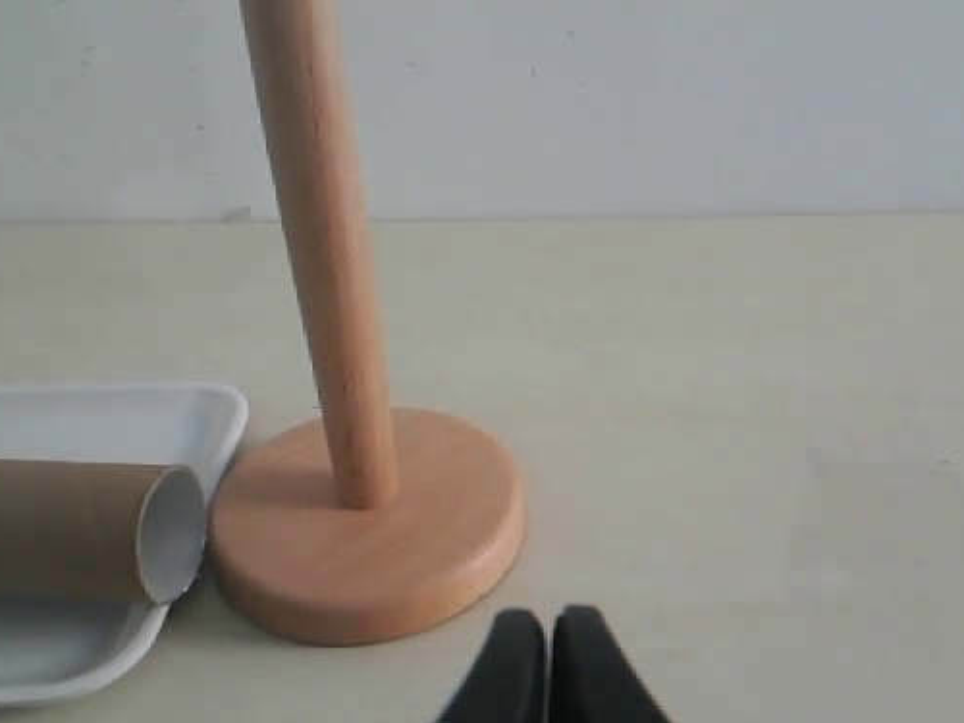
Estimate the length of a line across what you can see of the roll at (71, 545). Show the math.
Actual size ≈ 4.7 cm
Opposite edges: (70, 595), (75, 462)
Size in the image = √((75 - 70)² + (595 - 462)²) = 133 px
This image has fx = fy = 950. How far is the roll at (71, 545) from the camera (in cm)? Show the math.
Distance = focal length × actual size / size in the image = 950 × 4.7 / 133 = 33.6 cm
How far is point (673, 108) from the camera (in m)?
0.623
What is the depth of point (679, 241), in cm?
63.9
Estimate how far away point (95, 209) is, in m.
0.670
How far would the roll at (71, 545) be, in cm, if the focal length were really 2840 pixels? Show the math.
Distance = focal length × actual size / size in the image = 2840 × 4.7 / 133 = 100.4 cm
